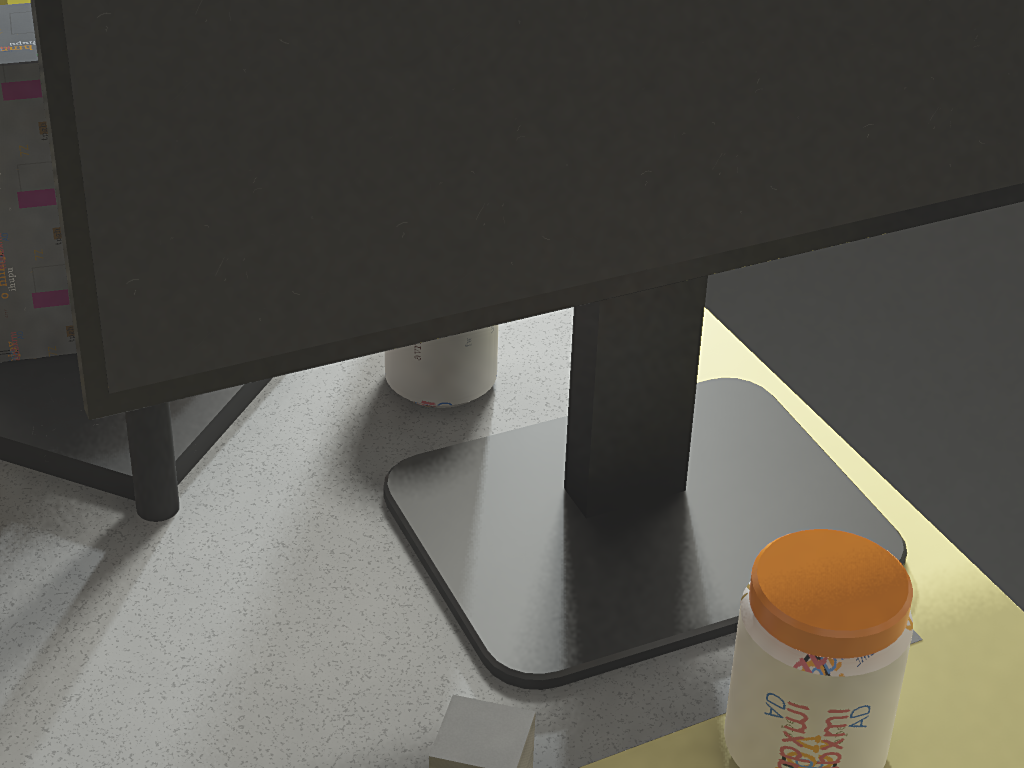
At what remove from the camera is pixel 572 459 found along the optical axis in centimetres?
93.4

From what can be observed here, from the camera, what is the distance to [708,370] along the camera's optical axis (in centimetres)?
105.4

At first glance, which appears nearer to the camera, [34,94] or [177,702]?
[177,702]

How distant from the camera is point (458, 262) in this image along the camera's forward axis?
0.801m

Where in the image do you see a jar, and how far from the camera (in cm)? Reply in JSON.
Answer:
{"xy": [819, 654], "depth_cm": 75.5}

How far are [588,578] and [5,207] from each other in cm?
34.5

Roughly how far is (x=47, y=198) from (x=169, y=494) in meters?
0.164

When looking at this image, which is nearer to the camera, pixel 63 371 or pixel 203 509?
pixel 203 509

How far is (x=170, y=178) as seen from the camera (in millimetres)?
721

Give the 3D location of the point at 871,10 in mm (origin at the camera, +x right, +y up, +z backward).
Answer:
(153, 159, -818)

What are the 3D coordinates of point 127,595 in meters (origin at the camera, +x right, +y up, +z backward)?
(-0.179, -0.098, -0.897)

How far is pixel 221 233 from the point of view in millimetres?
744

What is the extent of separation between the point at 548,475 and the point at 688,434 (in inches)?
2.99

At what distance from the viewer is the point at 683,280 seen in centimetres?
86.1

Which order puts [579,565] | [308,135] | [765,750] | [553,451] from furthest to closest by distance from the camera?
[553,451]
[579,565]
[765,750]
[308,135]

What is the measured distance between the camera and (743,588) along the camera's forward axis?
897 mm

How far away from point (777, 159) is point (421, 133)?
0.174m

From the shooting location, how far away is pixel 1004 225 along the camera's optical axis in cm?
257.5
